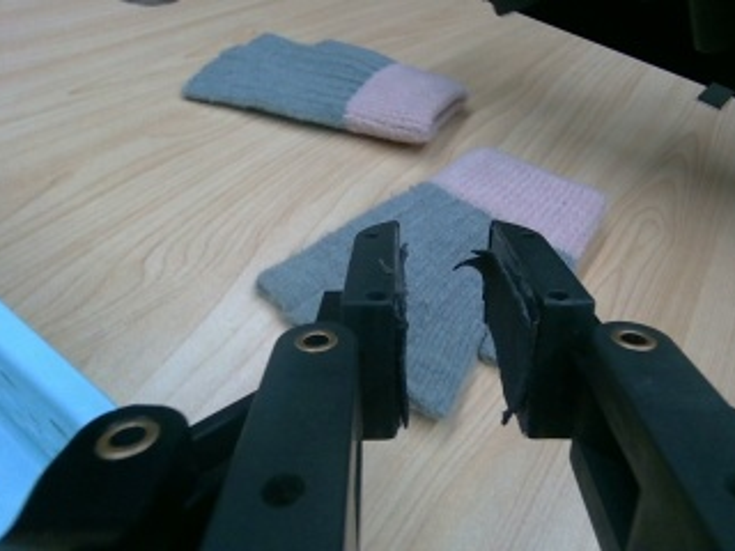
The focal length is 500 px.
From where the picture was taken, the surface at (132,203) is about twenty-three centimetres away.
The distance of the surface at (47,235) from the surface at (244,295) is about nine centimetres.
The estimated depth of the surface at (485,51) from the camera is forty-one centimetres.
The distance between the lens and the surface at (180,260) is twenty-one centimetres.
In camera coordinates, the surface at (47,235) has a depth of twenty-one centimetres.
